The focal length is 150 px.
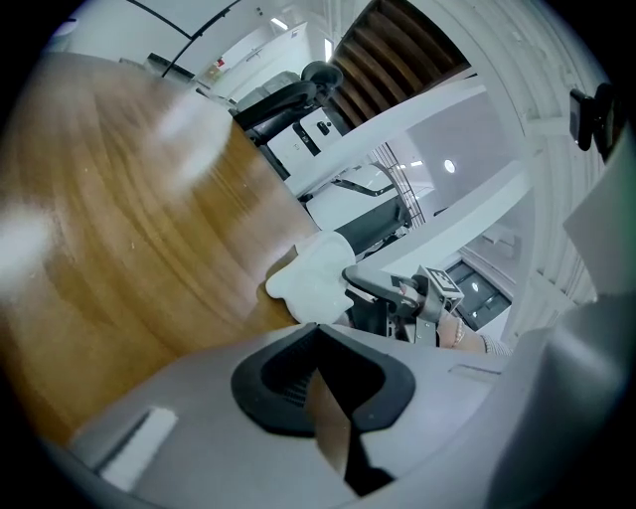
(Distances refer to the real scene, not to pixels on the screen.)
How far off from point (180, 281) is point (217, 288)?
28 millimetres

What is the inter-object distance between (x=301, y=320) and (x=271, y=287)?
47mm

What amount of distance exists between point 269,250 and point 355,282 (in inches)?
4.51

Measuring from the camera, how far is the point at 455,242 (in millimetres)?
815

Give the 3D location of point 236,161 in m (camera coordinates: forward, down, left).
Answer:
(0.225, -0.164, 0.147)

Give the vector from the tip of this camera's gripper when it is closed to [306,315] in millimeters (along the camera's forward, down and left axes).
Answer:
(42, 14, 20)

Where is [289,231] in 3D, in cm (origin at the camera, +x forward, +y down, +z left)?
(26.9, -4.0, 5.1)

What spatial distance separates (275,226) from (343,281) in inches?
5.39

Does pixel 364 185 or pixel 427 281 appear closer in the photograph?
pixel 427 281

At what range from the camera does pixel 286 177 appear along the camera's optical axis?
5.051ft

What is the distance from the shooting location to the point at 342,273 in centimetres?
18.5

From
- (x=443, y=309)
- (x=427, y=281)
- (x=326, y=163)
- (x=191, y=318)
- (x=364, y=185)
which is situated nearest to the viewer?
(x=191, y=318)

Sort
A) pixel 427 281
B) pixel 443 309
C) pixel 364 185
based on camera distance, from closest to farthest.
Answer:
pixel 443 309 < pixel 427 281 < pixel 364 185

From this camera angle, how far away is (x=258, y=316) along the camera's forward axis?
4.63 inches

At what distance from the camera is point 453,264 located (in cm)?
540.8

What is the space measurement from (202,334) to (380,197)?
4.491 feet

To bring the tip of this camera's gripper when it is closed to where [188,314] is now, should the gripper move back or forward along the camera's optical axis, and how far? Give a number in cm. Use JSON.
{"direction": "back", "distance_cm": 3.9}

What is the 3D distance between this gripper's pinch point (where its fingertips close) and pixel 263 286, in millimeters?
72

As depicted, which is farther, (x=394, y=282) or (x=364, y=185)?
(x=364, y=185)

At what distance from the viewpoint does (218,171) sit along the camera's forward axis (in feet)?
0.55

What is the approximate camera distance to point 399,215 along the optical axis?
1.20 metres

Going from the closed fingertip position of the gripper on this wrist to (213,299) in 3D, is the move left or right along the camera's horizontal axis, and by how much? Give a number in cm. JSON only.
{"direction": "left", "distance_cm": 8.2}

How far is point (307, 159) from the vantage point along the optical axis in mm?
1454

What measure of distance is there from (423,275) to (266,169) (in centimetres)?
40.3

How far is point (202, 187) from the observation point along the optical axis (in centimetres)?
13.2

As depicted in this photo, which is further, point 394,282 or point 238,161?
point 238,161

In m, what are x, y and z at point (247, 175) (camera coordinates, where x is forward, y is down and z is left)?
(0.240, -0.141, 0.127)
